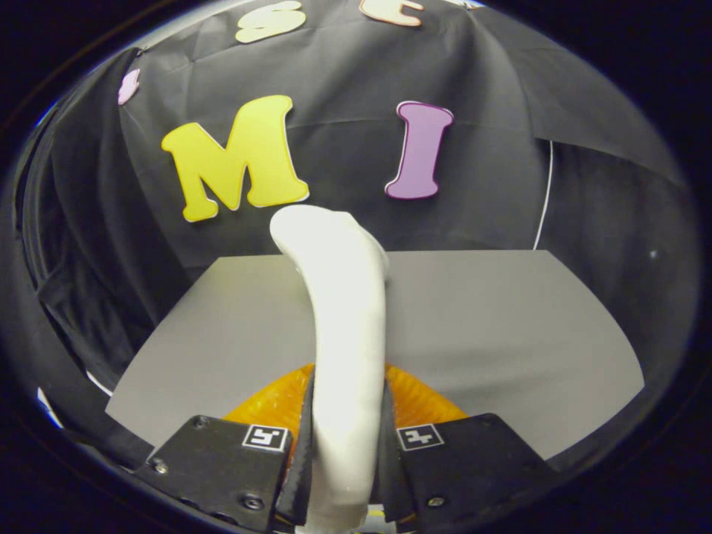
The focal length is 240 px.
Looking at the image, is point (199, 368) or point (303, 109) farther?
point (303, 109)

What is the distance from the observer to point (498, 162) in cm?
48.7

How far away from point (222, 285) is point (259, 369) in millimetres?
163

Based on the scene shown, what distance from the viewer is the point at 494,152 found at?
47.6 cm

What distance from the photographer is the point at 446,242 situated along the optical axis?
673 millimetres

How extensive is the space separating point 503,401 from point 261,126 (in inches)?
24.78

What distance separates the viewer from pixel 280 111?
40.1 centimetres

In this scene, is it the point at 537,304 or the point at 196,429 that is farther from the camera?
the point at 537,304

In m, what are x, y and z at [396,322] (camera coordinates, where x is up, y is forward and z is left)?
(-0.058, 0.217, -0.037)

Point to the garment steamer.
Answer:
(343, 311)

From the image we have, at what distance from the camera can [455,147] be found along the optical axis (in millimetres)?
511

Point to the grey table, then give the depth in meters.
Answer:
[499,327], 0.198 meters

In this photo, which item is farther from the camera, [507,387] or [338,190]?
[338,190]

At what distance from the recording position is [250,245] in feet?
1.90

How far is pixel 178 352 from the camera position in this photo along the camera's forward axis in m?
0.18

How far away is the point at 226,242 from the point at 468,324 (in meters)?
0.58

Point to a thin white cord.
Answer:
(547, 196)

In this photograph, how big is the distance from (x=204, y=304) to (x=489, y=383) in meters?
0.31

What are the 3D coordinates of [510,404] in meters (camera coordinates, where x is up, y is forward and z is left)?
(-0.114, 0.125, -0.116)

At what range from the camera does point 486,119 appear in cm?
43.3
